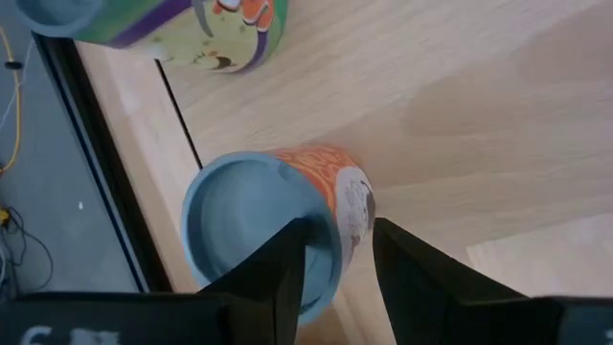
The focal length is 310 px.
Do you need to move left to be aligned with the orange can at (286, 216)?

Yes

